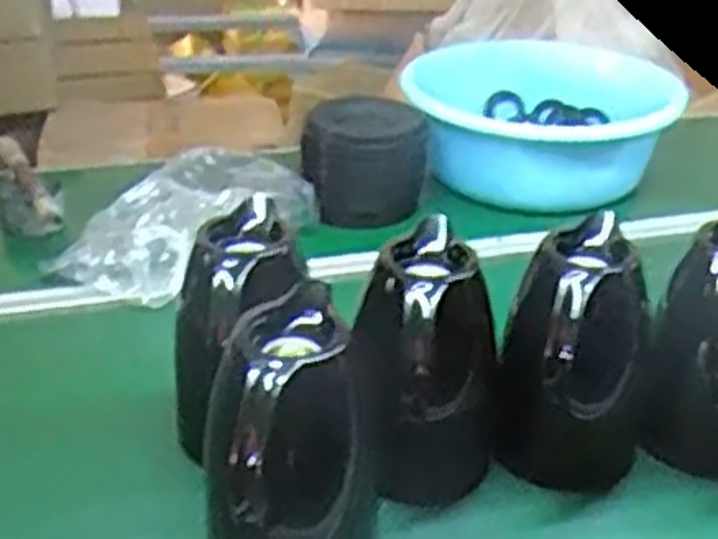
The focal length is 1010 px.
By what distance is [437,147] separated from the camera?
1280 millimetres

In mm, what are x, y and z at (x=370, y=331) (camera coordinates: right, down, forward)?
(9, 47, 778)

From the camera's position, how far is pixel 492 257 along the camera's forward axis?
1.165 metres

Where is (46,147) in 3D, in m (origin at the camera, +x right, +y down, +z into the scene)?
(-0.627, -0.246, 2.045)

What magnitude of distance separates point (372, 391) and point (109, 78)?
1729mm

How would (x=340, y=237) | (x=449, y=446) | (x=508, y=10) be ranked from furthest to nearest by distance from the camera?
(x=508, y=10) > (x=340, y=237) > (x=449, y=446)

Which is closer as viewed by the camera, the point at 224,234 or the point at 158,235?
the point at 224,234

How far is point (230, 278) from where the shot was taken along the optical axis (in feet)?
2.524

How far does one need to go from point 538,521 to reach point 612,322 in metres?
0.176

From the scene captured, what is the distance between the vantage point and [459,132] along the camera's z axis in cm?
128.4

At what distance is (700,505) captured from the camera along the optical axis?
863 mm

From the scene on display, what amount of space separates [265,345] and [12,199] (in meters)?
0.684

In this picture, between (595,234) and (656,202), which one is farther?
(656,202)

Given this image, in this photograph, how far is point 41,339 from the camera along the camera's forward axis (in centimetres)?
102.0

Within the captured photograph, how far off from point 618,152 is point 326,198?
401 mm

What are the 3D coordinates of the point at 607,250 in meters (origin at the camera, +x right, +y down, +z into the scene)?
(0.206, -0.016, 0.835)

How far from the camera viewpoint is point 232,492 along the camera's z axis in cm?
66.3

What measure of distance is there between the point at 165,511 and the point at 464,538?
23.5cm

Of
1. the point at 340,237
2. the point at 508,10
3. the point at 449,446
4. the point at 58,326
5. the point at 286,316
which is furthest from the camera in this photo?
the point at 508,10

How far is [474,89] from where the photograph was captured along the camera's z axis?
1.547 m

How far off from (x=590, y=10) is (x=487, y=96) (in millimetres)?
511

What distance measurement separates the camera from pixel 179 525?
0.772 m

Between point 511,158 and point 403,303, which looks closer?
point 403,303
